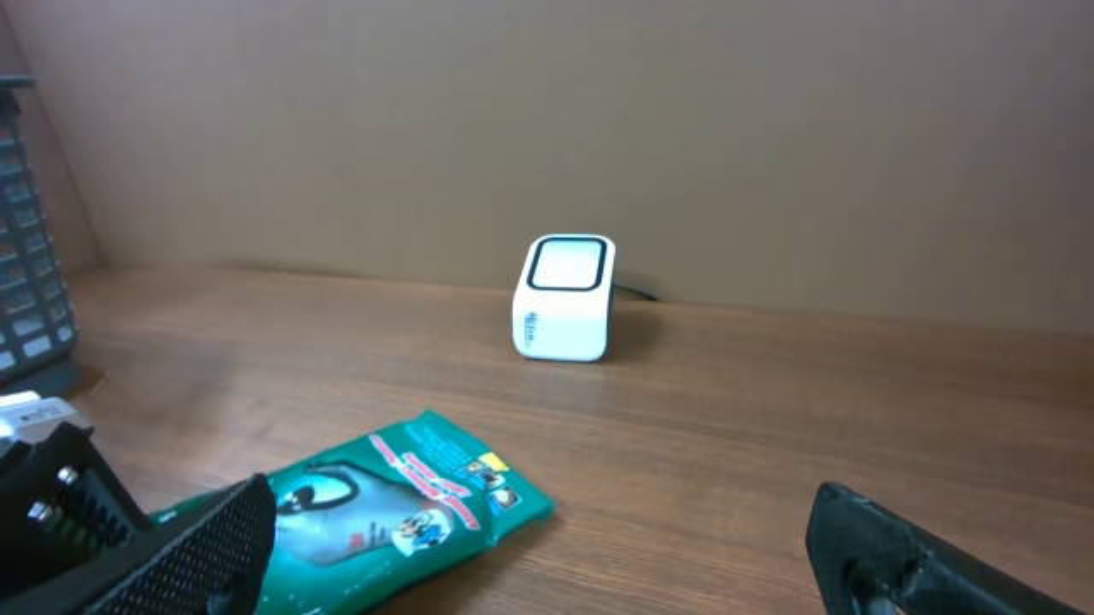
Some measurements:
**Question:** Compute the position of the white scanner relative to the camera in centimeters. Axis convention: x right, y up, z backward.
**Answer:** (2.2, 1.7, -52.5)

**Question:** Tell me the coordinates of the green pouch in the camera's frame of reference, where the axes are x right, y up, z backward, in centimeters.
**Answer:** (-8.2, -11.7, -33.1)

